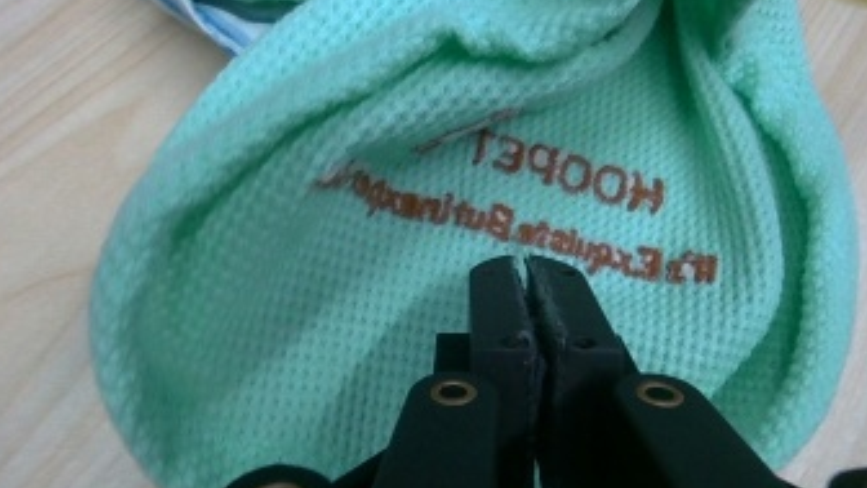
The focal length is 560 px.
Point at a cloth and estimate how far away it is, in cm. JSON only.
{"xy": [352, 256], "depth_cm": 9.3}
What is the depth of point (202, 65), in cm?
12.7
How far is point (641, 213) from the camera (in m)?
0.109
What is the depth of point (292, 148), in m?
0.087
